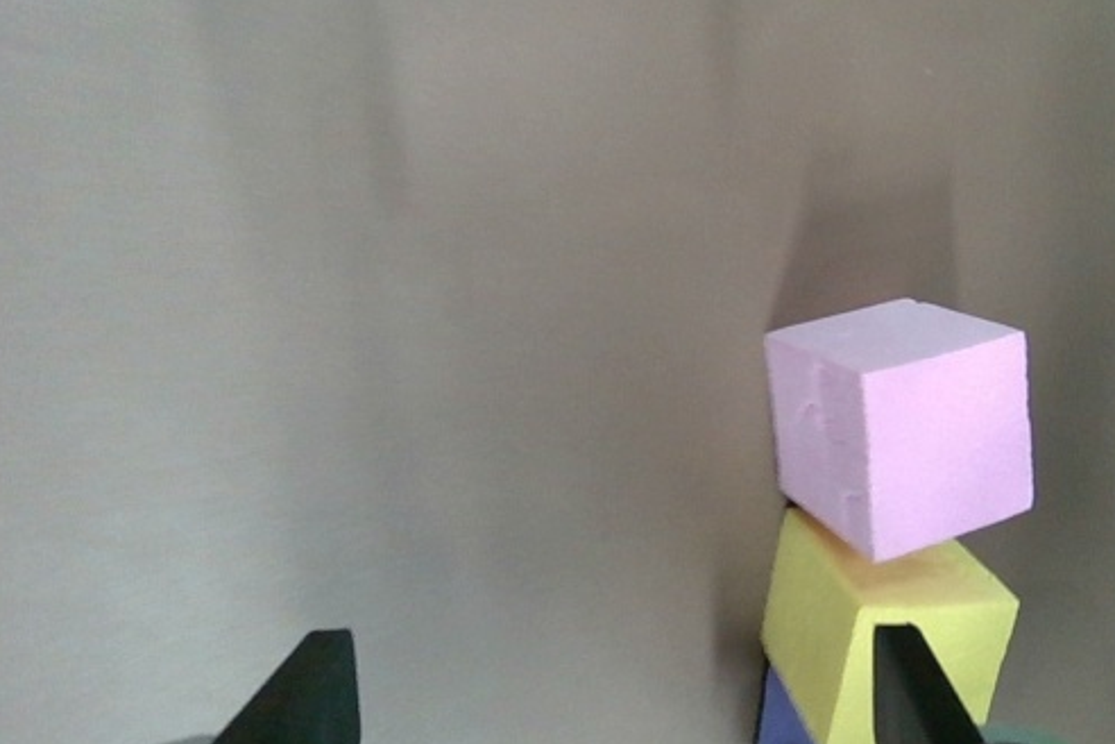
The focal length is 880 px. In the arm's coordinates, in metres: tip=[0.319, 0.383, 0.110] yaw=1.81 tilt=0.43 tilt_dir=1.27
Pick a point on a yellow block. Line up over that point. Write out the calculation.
Yellow block: at (832, 595)
Spot straight below the gripper: (494, 399)
Offset right in the image ≈ 0.096 m
Offset up in the image ≈ -0.069 m
Image right, in the arm's axes = (cos(yaw), sin(yaw)) = (cos(1.81), sin(1.81)) = (-0.237, 0.972)
Image up, in the arm's axes = (-sin(yaw), cos(yaw)) = (-0.972, -0.237)
Move = offset right × image right + offset up × image up = 0.096 × (-0.237, 0.972) + (-0.069) × (-0.972, -0.237) = (0.044, 0.110) m
Target = tip + move = (0.319, 0.383) + (0.044, 0.110) = (0.363, 0.493) m
Distance to move = √(0.044² + 0.110²) = 0.118 m
Already lined up (within 0.02 m)? 0.118 ≥ 0.02, so no
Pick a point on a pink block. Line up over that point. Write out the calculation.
Pink block: at (903, 427)
Spot straight below the gripper: (494, 399)
Offset right in the image ≈ 0.105 m
Offset up in the image ≈ -0.002 m
Image right, in the arm's axes = (cos(yaw), sin(yaw)) = (cos(1.81), sin(1.81)) = (-0.237, 0.972)
Image up, in the arm's axes = (-sin(yaw), cos(yaw)) = (-0.972, -0.237)
Move = offset right × image right + offset up × image up = 0.105 × (-0.237, 0.972) + (-0.002) × (-0.972, -0.237) = (-0.023, 0.103) m
Target = tip + move = (0.319, 0.383) + (-0.023, 0.103) = (0.296, 0.486) m
Distance to move = √((-0.023)² + 0.103²) = 0.106 m
Already lined up (within 0.02 m)? 0.106 ≥ 0.02, so no
